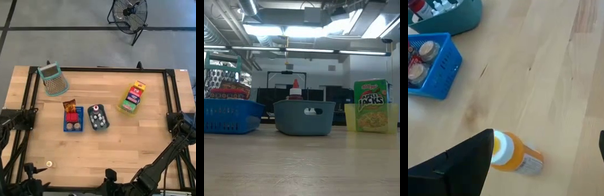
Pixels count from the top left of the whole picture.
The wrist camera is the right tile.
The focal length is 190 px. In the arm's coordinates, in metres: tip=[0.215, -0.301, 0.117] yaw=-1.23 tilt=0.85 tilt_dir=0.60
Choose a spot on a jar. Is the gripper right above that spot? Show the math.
Jar: at (516, 155)
Spot straight below the gripper: (568, 168)
Gap right in the image: about -0.038 m
Gap up in the image: about 0.002 m
Image right, in the arm's axes = (cos(yaw), sin(yaw)) = (cos(-1.23), sin(-1.23)) = (0.334, -0.942)
Image up, in the arm's axes = (-sin(yaw), cos(yaw)) = (0.942, 0.334)
Move = gap right * image right + gap up * image up = -0.038 * (0.334, -0.942) + 0.002 * (0.942, 0.334) = (-0.011, 0.036) m
Target = tip + move = (0.215, -0.301) + (-0.011, 0.036) = (0.204, -0.265) m
Length of the move = sqrt((-0.011)^2 + 0.036^2) = 0.038 m
Lined up (within 0.02 m)? 0.038 >= 0.02, so no
